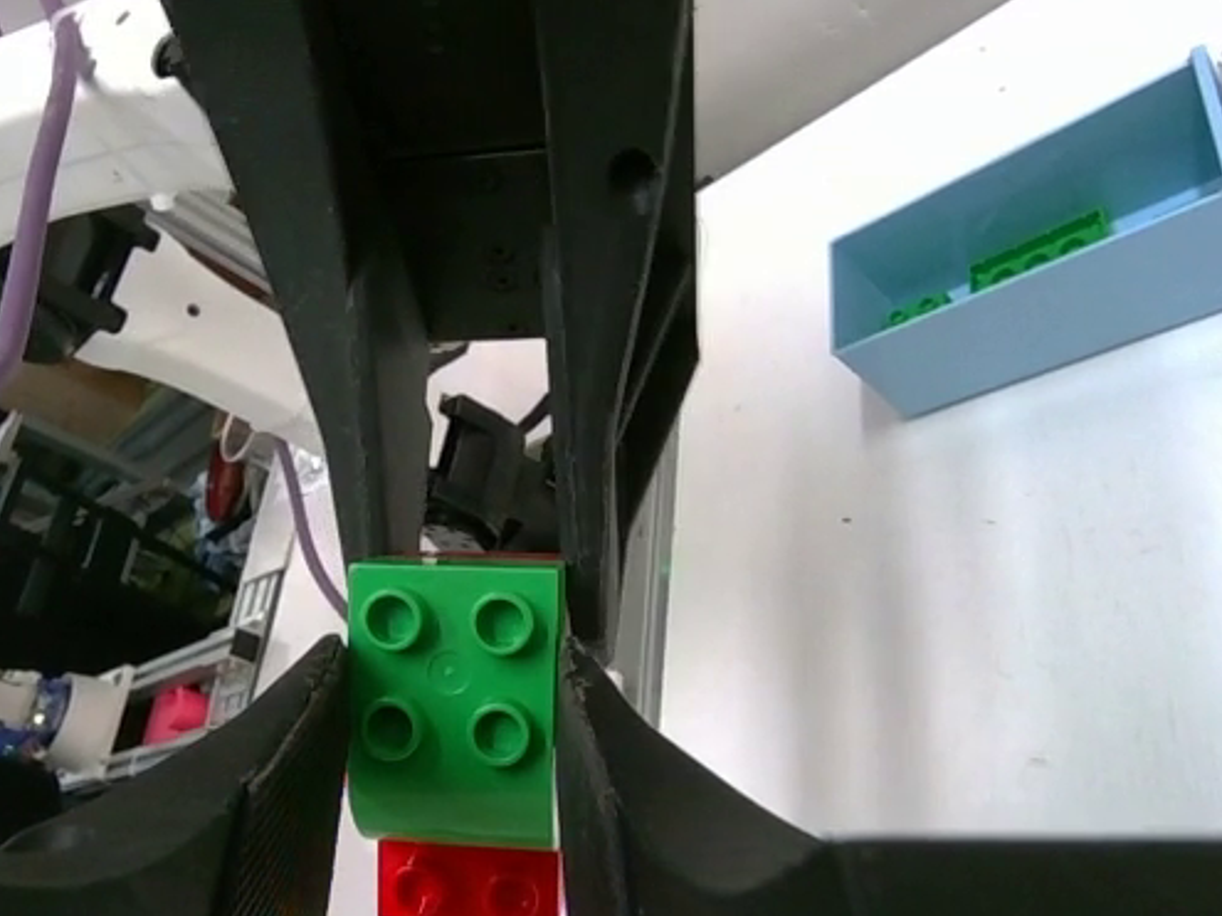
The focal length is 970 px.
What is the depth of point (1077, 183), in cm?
43.9
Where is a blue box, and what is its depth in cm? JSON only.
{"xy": [1196, 248], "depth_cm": 37.4}
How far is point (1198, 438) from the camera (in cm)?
39.3
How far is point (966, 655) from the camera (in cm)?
43.3
